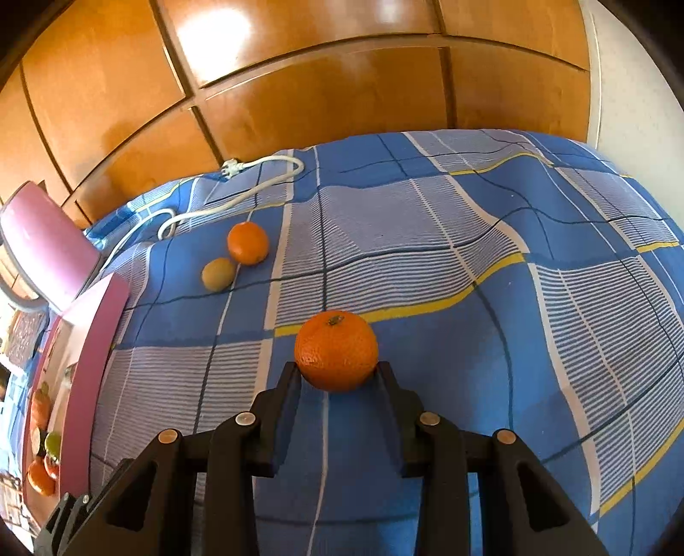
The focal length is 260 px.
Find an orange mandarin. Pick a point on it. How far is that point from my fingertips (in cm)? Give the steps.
Where the fingertips would meet: pixel (338, 370), depth ≈ 12.9 cm
Orange mandarin: pixel (337, 351), depth ≈ 10.6 cm
Forward = object depth - fingertip depth = 10.6 - 12.9 = -2.3 cm
Right of the fingertips ≈ -0.1 cm
Down from the fingertips ≈ -1.5 cm
Distance = √(forward² + right² + down²) = √((-2.3)² + (-0.1)² + (-1.5)²) = 2.7 cm
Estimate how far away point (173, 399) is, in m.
0.140
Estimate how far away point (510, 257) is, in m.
0.131
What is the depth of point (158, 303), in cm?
20.8
